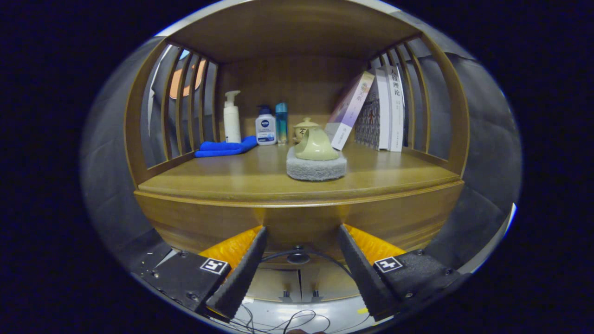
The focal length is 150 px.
does the spot at pixel (408, 195) exceed 10 cm in distance from the camera
Yes
Say the depth of the spot at pixel (389, 199). Report lengths in centimetres. Leave out the unit.
12.8
What depth does the camera see the spot at pixel (288, 83) at, in centimetres? Leave out the unit.
39.0
